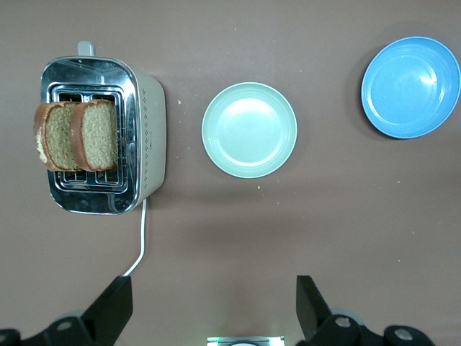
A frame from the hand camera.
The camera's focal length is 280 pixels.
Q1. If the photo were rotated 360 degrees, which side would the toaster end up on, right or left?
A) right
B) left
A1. B

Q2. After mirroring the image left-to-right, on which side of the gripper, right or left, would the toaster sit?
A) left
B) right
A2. B

